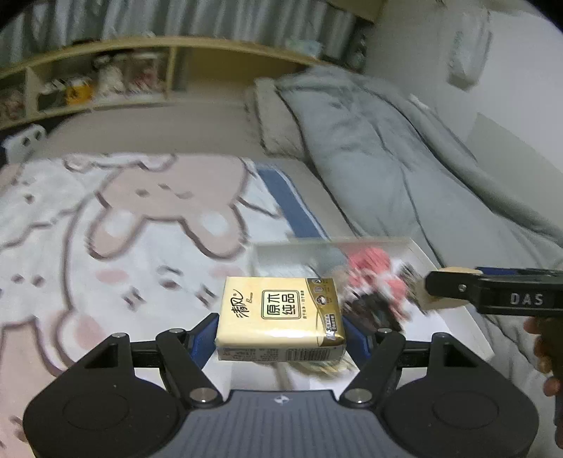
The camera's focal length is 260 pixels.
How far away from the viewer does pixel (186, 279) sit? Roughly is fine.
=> 35 cm
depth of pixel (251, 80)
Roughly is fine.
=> 113 cm
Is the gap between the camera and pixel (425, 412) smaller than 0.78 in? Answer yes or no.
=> no
